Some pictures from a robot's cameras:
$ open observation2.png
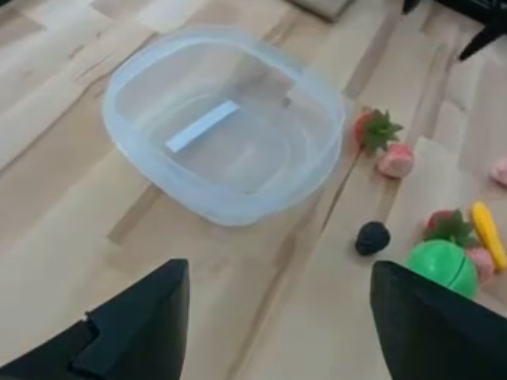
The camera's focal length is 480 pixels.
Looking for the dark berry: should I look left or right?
right

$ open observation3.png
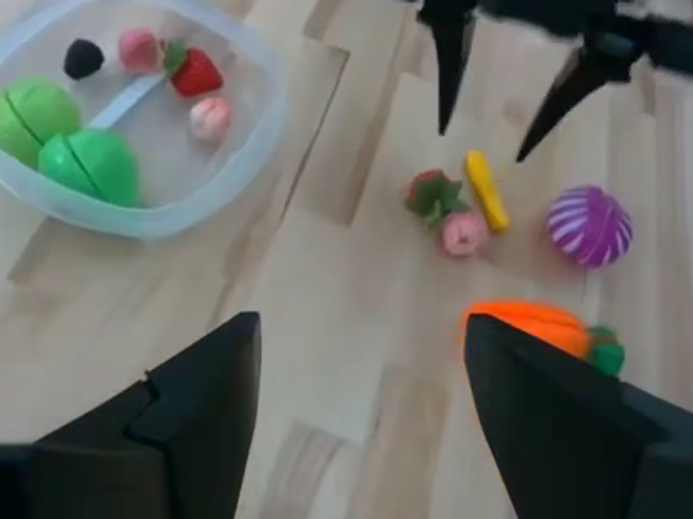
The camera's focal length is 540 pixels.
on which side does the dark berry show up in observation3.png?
left

